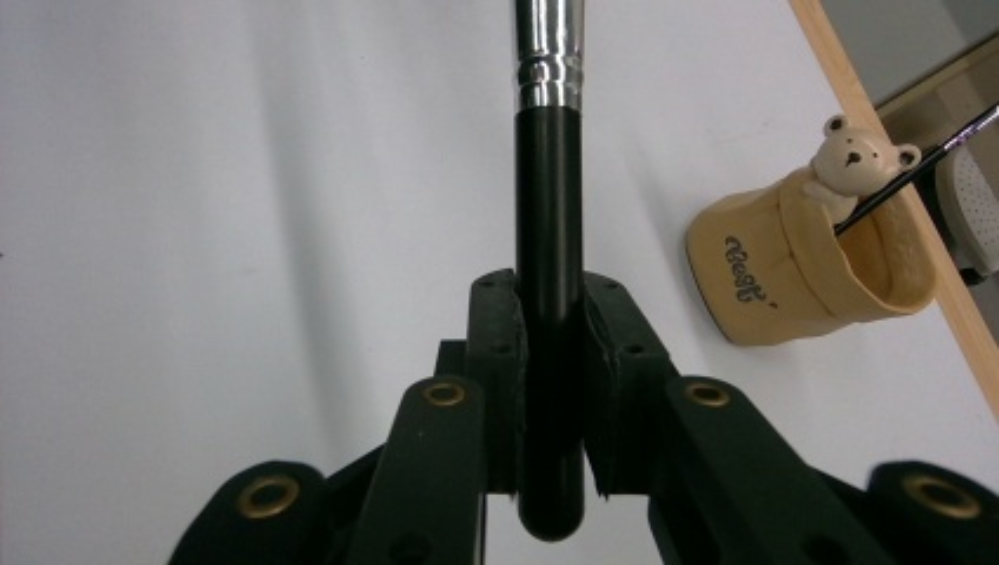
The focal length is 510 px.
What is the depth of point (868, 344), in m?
0.314
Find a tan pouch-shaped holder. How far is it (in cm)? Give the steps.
Pixel: (792, 283)
Edges: (790, 175), (827, 331)
Span in the image = √((827 − 790)² + (331 − 175)²) = 160 px
Physical span ≈ 7.2 cm
Depth = focal length × physical span ÷ span in the image = 510 × 7.2 ÷ 160 = 22.9 cm
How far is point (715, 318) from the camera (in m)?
0.265
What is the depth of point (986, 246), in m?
1.458
